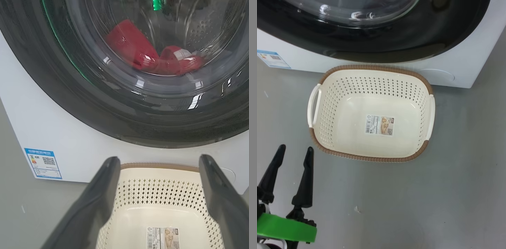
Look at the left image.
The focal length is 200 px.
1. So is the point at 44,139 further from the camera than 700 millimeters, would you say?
no
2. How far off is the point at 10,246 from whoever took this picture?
43.8 centimeters from the camera.
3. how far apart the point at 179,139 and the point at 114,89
Around 15.2 centimeters.
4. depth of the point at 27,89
Looks like 40.6 centimeters.
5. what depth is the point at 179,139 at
Around 38.3 centimeters.
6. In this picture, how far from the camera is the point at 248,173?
About 41.7 centimeters from the camera.
